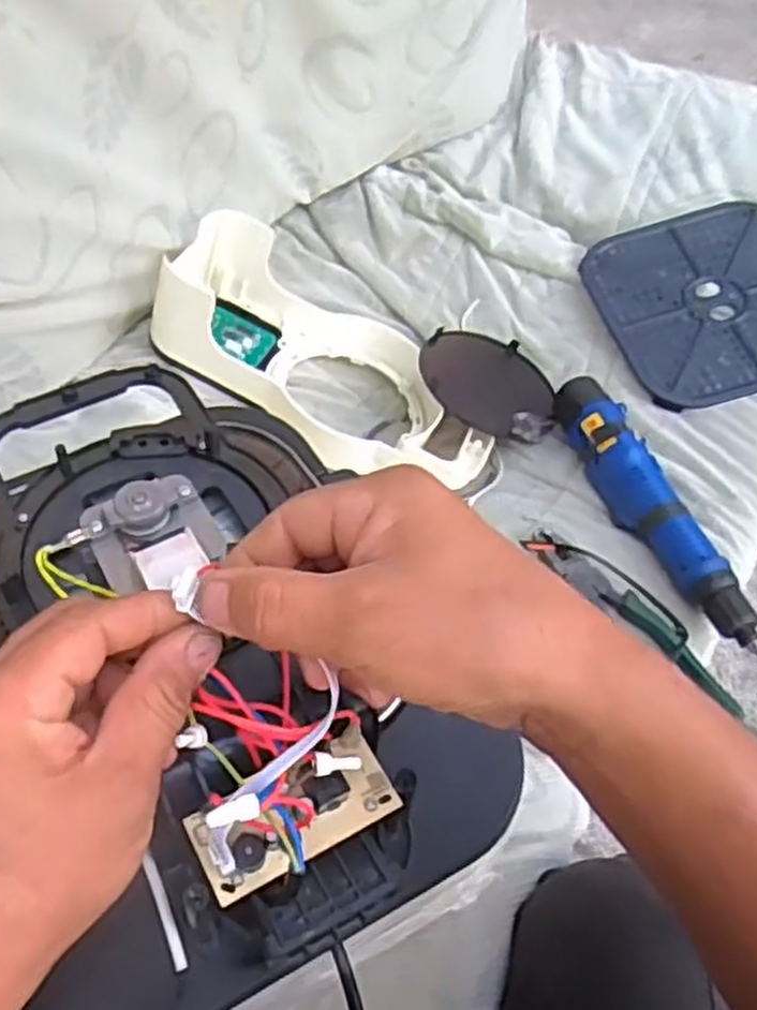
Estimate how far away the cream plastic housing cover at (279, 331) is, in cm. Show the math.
Edge pixels: (161, 262), (490, 483)
Real size ≈ 36.2 cm
Size in the image = √((490 - 161)² + (483 - 262)²) = 396 px
Focal length ≈ 850 px
Distance from the camera = focal length × real size / size in the image = 850 × 36.2 / 396 = 77.7 cm
